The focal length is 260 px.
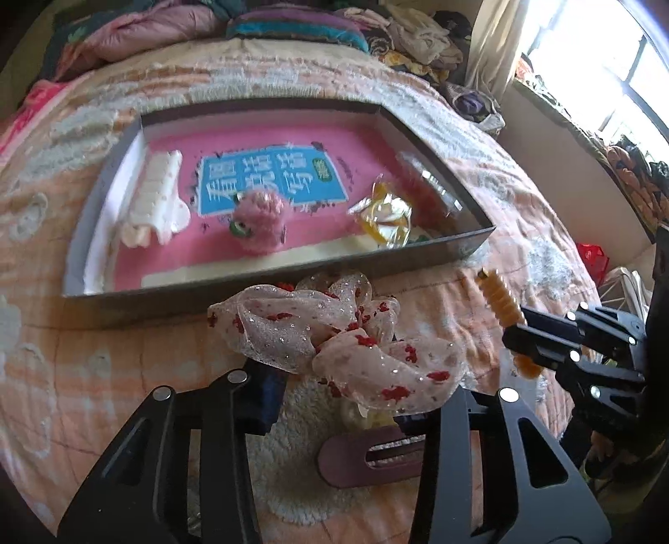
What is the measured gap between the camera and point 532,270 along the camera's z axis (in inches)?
9.27

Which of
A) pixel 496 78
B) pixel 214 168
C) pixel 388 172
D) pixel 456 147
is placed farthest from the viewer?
pixel 496 78

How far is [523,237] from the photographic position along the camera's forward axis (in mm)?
266

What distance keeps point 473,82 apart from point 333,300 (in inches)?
74.40

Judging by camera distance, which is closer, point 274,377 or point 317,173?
point 274,377

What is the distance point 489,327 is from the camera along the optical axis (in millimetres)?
177

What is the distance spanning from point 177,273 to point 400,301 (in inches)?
5.86

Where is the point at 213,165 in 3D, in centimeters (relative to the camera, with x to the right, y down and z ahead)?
(-10.8, -9.1, 20.2)

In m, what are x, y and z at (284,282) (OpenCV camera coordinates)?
(-0.024, 0.008, 0.125)

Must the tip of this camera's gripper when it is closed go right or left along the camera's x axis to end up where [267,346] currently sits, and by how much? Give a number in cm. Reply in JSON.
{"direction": "left", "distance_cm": 2.2}

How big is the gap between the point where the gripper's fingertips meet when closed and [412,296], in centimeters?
7.3

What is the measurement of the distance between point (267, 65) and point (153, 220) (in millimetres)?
519

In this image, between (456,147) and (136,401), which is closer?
(136,401)

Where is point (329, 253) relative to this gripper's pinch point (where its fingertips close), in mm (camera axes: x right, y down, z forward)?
(-3, -44, 44)

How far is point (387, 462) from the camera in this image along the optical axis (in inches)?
4.04

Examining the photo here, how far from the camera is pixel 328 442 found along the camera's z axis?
10.3 centimetres

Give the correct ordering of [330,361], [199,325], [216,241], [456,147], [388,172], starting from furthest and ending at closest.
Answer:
1. [456,147]
2. [388,172]
3. [216,241]
4. [199,325]
5. [330,361]

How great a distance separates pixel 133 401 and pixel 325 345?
0.118 meters

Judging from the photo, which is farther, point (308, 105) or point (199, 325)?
point (308, 105)

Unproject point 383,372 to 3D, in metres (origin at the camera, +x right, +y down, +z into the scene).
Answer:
(0.014, 0.030, 0.068)

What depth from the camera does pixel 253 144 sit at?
0.763ft

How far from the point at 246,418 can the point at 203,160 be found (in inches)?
8.78

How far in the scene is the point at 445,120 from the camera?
0.431 meters

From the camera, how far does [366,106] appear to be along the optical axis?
284 mm

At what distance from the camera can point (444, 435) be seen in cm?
5.2

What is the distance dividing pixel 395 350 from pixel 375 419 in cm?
6.6

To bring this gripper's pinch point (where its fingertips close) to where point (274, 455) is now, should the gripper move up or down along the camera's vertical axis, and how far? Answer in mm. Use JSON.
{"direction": "down", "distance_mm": 63}
